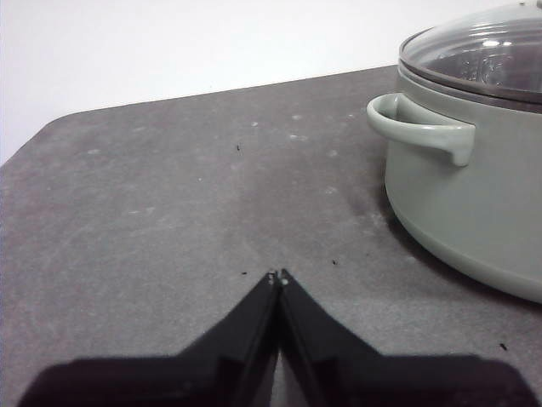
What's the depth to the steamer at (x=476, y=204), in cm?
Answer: Close to 21.9 centimetres.
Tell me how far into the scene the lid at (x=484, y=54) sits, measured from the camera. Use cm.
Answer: Maybe 32.9 centimetres.
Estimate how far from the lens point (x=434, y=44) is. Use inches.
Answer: Close to 12.3 inches.
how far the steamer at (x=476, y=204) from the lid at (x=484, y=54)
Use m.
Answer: Straight line: 0.181 metres.
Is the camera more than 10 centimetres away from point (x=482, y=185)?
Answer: Yes
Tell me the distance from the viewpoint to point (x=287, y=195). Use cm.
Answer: 39.7 centimetres or so.
